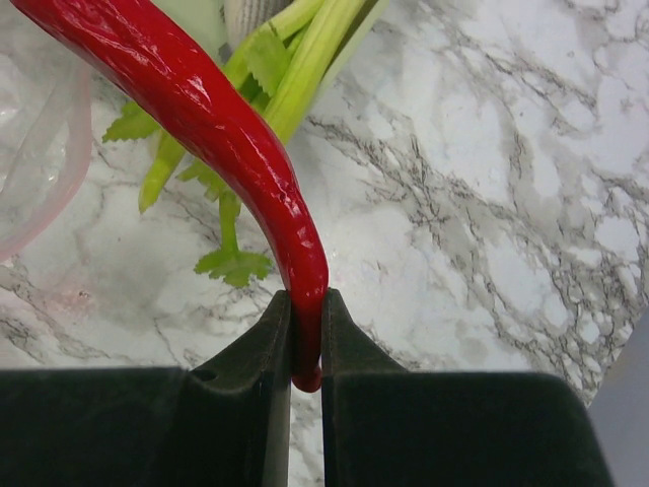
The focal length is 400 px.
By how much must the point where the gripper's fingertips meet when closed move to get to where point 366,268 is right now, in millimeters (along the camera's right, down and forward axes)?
(38, -1, 177)

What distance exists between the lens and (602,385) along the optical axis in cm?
38.1

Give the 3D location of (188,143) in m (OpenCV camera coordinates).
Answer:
(-0.041, -0.030, 0.118)

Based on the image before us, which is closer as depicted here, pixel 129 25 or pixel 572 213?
pixel 129 25

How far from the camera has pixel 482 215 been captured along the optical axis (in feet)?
1.154

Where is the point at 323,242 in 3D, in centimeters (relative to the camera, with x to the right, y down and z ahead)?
(-0.3, -0.2, 31.7)

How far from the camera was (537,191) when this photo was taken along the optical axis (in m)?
0.366

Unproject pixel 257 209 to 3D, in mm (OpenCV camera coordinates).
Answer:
(-22, -11, 124)

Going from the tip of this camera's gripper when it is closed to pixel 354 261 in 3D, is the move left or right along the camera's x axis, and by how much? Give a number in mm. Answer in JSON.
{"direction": "right", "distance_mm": 28}

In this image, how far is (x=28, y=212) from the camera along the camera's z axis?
0.269m

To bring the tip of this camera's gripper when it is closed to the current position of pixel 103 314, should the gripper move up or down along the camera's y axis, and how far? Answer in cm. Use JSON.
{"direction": "down", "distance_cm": 2.9}

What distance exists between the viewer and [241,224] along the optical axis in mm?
302

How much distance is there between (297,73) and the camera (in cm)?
21.8

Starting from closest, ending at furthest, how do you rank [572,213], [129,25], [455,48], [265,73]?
[129,25] < [265,73] < [455,48] < [572,213]

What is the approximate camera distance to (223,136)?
114 millimetres

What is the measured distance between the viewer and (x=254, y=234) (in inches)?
11.98

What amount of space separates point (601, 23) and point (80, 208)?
0.496 m

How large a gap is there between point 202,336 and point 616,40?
1.564ft

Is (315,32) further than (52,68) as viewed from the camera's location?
No

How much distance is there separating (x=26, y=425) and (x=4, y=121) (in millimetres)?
321

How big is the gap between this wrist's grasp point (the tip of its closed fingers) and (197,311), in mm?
173

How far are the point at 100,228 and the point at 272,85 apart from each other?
16.4 cm

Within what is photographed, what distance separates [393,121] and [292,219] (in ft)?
0.789

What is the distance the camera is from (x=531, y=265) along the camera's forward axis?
36.4 centimetres

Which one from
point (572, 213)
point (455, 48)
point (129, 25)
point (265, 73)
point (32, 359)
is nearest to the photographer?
point (129, 25)

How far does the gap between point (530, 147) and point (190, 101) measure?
1.132 feet

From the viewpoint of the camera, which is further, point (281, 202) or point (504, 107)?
point (504, 107)
